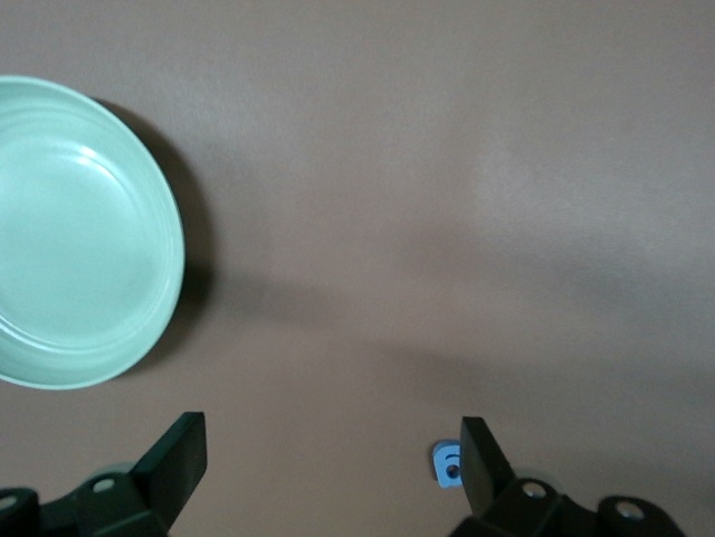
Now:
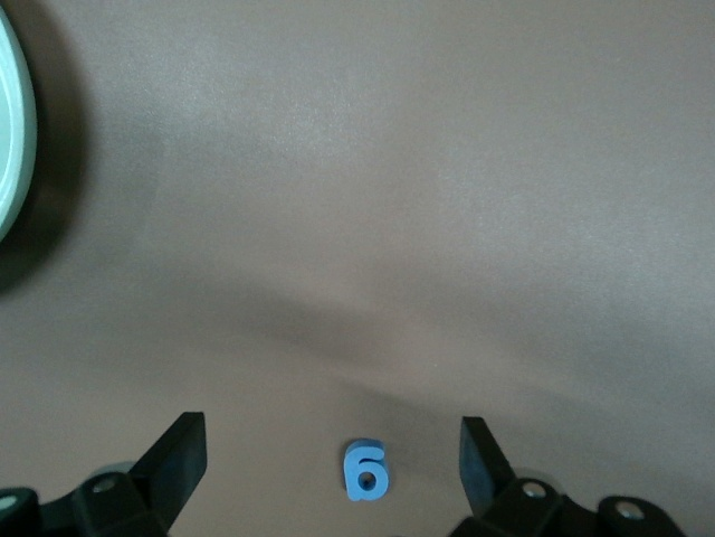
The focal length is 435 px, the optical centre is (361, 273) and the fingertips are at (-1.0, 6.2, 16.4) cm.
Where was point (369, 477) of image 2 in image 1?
[454, 468]
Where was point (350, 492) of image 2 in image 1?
[440, 482]
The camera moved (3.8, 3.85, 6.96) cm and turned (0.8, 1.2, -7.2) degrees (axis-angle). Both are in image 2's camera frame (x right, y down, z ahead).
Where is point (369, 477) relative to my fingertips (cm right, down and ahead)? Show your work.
In image 1: (454, 468)
Lens distortion: small
Corrected for the turn = (454, 468) rotated by (-0.8, -1.2, 7.2) degrees = (420, 484)
Disparity in x = 420 - 369 = 51 px
Pixels from centre = 420 - 361 = 59 px
Depth = (focal length × move right - pixels from centre × move ahead) / disparity = (435 × 3.8 - 59 × 6.96) / 51 = (1653 - 410.64) / 51 = 1242.36 / 51 = 24.4 cm
Right of the camera = (x - centre x) × depth / focal length = (369 - 361) × 24.4 / 435 = 0.4 cm
Down from the camera = (y - centre y) × depth / focal length = (477 - 273) × 24.4 / 435 = 11.4 cm
Offset = (right, down, depth) - fingertips = (0.4, 11.4, 24.4) - (-1.0, 6.2, 16.4) = (1.4, 5.2, 8.0) cm
Is that point where the fingertips would close? no
